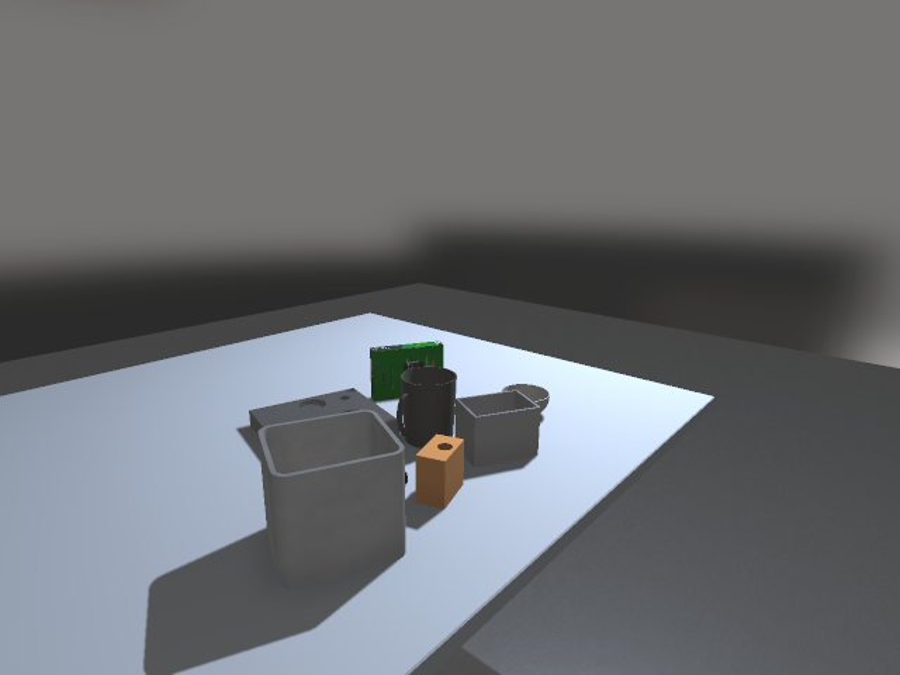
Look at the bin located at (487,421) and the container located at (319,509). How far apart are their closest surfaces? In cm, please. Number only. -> 17.6
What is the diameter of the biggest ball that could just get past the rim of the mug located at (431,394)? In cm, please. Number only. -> 9.3
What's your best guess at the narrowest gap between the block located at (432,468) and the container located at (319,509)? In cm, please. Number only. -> 5.0
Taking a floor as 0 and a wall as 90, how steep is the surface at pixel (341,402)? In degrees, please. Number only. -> 2
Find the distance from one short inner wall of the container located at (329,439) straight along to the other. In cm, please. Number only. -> 14.0
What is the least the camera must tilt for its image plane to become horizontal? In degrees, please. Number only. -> 74
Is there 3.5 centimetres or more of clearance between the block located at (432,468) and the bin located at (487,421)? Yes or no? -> yes
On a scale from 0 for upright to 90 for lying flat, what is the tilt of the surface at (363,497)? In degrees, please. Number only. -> 0
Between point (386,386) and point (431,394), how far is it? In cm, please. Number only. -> 25.0
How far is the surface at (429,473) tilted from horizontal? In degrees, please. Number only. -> 90
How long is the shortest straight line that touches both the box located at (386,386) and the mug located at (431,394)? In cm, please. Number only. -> 14.6
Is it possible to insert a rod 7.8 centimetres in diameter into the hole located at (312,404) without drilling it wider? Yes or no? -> no
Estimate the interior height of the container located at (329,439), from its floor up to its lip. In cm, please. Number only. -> 13.6
